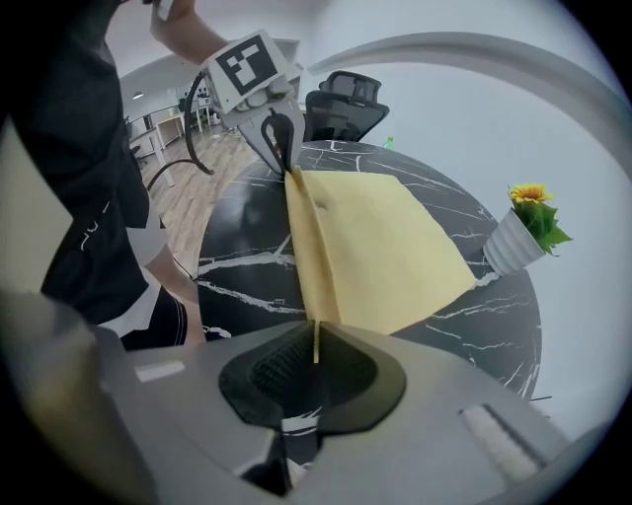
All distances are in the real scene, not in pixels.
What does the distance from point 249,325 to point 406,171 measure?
0.481 meters

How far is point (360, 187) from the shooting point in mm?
234

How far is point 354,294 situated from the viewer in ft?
0.442

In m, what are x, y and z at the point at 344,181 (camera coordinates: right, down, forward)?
(0.043, -0.114, 0.241)

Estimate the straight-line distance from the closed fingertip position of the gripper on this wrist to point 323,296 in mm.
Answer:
28

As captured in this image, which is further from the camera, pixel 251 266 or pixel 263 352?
pixel 251 266

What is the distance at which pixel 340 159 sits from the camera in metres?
0.323

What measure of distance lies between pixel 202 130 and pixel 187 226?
4.340m

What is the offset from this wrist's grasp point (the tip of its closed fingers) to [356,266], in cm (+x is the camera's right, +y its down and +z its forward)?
(4.5, -3.4, 4.1)

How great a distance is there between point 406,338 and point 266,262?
14.9 cm

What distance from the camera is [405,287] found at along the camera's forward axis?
0.465ft

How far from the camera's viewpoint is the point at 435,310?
0.126 meters

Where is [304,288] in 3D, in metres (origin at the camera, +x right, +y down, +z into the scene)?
(-0.013, 0.036, 0.132)

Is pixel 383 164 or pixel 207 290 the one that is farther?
pixel 383 164

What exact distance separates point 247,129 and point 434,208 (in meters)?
0.353

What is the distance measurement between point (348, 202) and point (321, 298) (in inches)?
5.42

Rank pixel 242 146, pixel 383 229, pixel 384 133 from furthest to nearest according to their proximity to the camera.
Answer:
pixel 242 146, pixel 384 133, pixel 383 229

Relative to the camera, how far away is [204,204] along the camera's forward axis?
1.182 meters

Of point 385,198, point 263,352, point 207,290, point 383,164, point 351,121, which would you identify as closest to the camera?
point 263,352

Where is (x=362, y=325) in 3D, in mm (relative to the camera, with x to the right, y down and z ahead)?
(40, 70, 123)

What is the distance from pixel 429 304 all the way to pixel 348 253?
0.337 feet

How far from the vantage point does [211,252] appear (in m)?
0.136

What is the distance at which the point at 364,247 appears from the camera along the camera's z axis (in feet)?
0.522

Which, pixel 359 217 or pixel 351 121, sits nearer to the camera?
pixel 359 217

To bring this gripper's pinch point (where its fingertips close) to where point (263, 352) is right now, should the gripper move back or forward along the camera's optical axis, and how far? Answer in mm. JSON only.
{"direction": "back", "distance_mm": 46}

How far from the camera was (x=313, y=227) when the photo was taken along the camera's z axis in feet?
0.540

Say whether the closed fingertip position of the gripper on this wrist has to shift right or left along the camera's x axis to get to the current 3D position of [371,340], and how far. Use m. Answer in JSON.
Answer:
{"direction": "right", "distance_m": 0.037}
